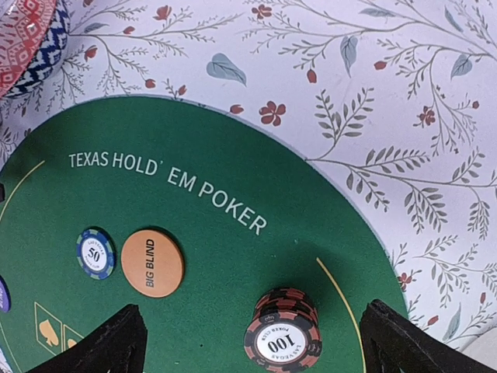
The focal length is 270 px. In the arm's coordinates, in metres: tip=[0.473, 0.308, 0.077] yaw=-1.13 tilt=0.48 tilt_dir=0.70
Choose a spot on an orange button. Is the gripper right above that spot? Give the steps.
Orange button: pixel (152, 263)
Going straight down, the gripper lands at: (267, 271)
Error right in the picture ≈ -0.077 m
Error up in the picture ≈ 0.003 m
Picture right, in the arm's axes = (cos(yaw), sin(yaw)) = (cos(-1.13), sin(-1.13)) = (0.427, -0.904)
Picture up, in the arm's axes = (-sin(yaw), cos(yaw)) = (0.904, 0.427)
Move = error right · picture right + error up · picture up = -0.077 · (0.427, -0.904) + 0.003 · (0.904, 0.427) = (-0.030, 0.071) m
Target = tip + move = (0.473, 0.308) + (-0.030, 0.071) = (0.443, 0.379) m
Length of the move = √((-0.030)² + 0.071²) = 0.077 m
Lined up (within 0.02 m)? 0.077 ≥ 0.02, so no
